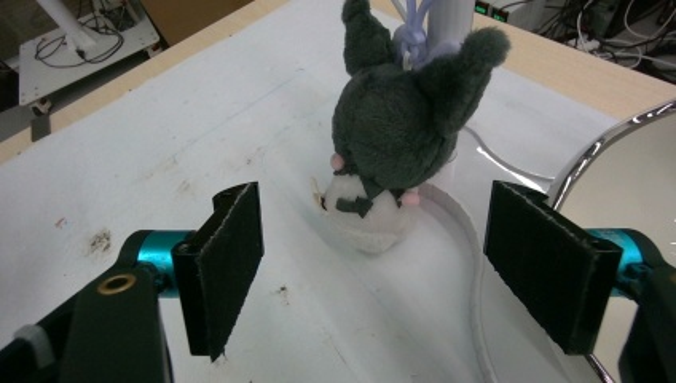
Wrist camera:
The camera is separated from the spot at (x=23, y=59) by 181.2 centimeters.
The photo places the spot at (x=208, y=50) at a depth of 39.5 centimeters.
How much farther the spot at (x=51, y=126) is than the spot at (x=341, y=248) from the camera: 17.6 centimeters.
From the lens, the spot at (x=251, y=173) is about 27.3 centimeters away.
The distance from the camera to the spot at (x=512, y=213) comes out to 9.3 centimeters.
